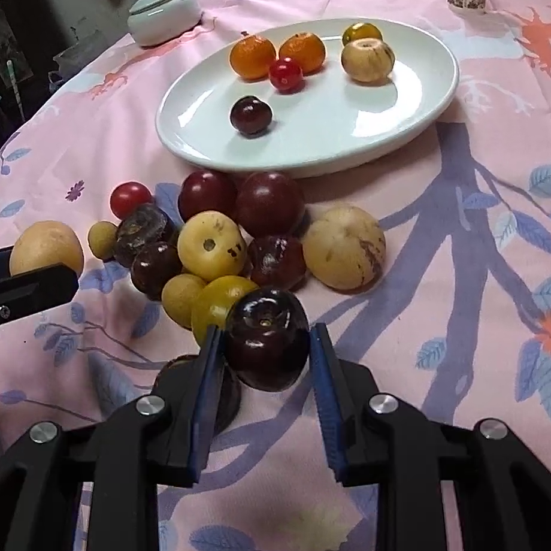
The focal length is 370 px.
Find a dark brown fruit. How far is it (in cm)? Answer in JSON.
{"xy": [154, 265], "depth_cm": 19.7}
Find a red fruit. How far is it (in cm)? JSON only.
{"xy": [128, 195], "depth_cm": 25.5}
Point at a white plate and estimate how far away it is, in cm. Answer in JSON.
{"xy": [334, 125], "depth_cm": 26.7}
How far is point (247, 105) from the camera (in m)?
0.269
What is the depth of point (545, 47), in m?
0.266
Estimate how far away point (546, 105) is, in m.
0.220
